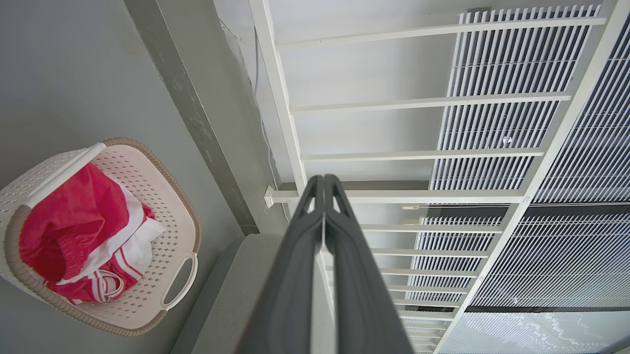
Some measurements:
The picture puts the spot at (362, 181) at a depth of 48.7in.
Seen from the camera, the spot at (413, 302) lies at a depth of 52.6in.
The spot at (510, 36) lies at roughly 23.1in from the camera.
Between the spot at (244, 225) and the spot at (131, 132), the greater distance from the camera belongs to the spot at (244, 225).
The estimated distance from the spot at (362, 181) to the spot at (413, 302) is 30.1in.
The depth at the spot at (129, 142) is 14.1in.
The range from the camera to the spot at (90, 224) is 13.3in.
